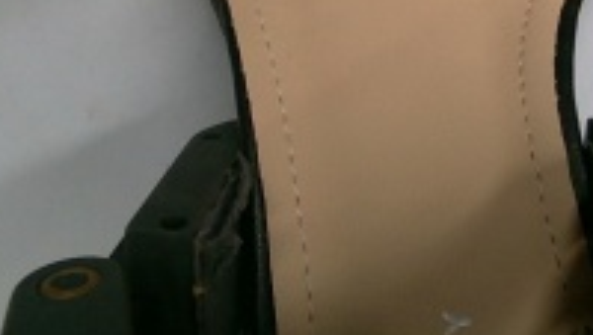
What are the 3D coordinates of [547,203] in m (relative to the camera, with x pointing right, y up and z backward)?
(0.033, -0.005, -0.083)

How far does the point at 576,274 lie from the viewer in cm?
7.9

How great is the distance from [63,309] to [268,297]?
0.02m

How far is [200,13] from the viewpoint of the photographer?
0.12 m

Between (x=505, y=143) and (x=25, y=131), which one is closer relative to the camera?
(x=505, y=143)

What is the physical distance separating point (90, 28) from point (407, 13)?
0.06 metres

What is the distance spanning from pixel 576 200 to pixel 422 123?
0.02 m

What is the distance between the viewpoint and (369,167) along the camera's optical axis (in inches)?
3.39

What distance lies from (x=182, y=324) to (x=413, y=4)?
0.05 metres

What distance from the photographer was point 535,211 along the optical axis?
82 mm

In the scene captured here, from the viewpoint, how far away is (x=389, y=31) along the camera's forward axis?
9.1cm

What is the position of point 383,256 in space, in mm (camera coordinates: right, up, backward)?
(11, -11, -82)

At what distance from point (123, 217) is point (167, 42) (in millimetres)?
31

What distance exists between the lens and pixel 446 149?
0.09 m

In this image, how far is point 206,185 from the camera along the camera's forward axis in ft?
0.26

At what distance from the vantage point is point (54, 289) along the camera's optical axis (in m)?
0.07

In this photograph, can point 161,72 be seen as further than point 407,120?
Yes

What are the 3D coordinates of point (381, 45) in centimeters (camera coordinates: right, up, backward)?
(1.2, 1.7, -9.1)

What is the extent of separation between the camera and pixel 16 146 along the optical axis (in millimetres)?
112

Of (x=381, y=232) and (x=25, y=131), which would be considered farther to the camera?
(x=25, y=131)
